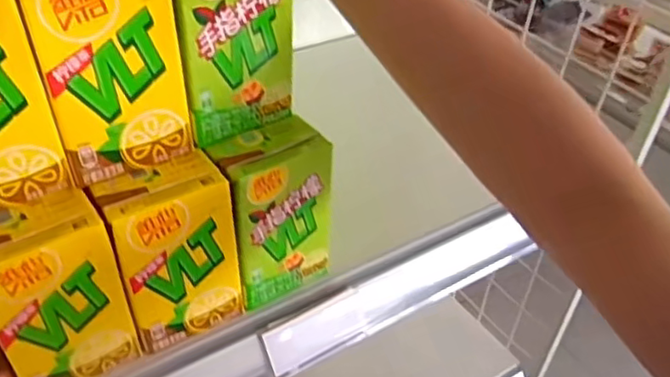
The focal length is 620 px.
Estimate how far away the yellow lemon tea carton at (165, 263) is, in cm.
35.5
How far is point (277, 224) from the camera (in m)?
0.366
